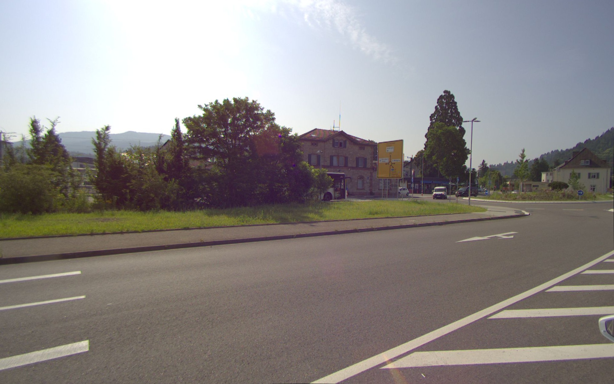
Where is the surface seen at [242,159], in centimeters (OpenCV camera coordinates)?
(-403, -204, 1903)

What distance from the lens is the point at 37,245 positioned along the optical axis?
7.34 meters

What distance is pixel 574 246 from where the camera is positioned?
893 cm

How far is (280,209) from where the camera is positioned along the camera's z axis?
600 inches

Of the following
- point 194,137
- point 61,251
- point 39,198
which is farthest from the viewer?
point 194,137

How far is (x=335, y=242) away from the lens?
360 inches

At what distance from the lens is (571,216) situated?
65.3ft

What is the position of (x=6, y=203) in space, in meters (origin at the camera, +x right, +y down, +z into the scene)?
(-11.41, 0.33, 11.88)

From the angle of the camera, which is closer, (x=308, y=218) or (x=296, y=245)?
(x=296, y=245)

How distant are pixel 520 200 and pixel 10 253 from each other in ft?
140

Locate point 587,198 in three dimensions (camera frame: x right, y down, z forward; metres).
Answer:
(31.97, 0.51, 36.21)

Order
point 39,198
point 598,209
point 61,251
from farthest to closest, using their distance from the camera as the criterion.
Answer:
point 598,209
point 39,198
point 61,251

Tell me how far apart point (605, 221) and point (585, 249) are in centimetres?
1147

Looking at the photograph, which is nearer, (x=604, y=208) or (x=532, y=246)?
(x=532, y=246)

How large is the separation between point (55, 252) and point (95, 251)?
0.75 meters

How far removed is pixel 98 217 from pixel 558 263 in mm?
13862

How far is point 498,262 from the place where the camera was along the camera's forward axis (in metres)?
6.82

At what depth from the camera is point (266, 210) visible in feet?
48.9

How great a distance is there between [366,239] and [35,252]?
27.3 feet

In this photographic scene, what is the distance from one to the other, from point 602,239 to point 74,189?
2211 cm

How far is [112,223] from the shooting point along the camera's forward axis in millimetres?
10103

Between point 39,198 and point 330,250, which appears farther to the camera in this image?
point 39,198

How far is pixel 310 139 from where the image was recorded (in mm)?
51132
